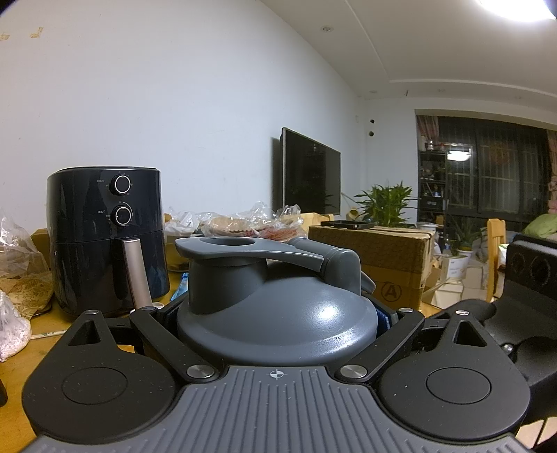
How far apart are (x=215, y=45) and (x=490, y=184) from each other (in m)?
3.46

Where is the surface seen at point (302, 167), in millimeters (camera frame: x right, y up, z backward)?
(176, 449, -1675)

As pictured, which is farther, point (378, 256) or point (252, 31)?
point (252, 31)

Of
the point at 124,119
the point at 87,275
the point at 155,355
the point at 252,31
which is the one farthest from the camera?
the point at 252,31

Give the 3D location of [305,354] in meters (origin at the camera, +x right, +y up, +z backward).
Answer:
(0.009, -0.036, -0.073)

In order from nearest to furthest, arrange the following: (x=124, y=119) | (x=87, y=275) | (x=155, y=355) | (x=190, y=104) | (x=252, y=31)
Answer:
(x=155, y=355), (x=87, y=275), (x=124, y=119), (x=190, y=104), (x=252, y=31)

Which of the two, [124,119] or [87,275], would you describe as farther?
[124,119]

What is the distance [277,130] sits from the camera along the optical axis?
1547 millimetres

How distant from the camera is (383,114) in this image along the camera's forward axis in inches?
113.39

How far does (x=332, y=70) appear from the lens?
7.198 feet

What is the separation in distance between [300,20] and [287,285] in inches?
84.99

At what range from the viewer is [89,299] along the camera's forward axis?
1.210 feet

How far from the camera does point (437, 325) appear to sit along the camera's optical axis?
0.283 feet

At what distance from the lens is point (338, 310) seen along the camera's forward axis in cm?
8.5

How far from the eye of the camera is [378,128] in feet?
9.64

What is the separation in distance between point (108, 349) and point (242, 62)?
152.8 cm

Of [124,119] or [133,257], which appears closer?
[133,257]

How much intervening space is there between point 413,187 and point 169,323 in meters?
3.31

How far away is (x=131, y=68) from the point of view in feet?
2.37

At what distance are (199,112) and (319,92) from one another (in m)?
1.38

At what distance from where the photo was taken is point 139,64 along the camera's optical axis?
74.3 cm

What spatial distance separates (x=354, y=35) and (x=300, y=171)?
1351 mm

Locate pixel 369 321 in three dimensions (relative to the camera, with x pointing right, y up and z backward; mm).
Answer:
(34, -31, -86)
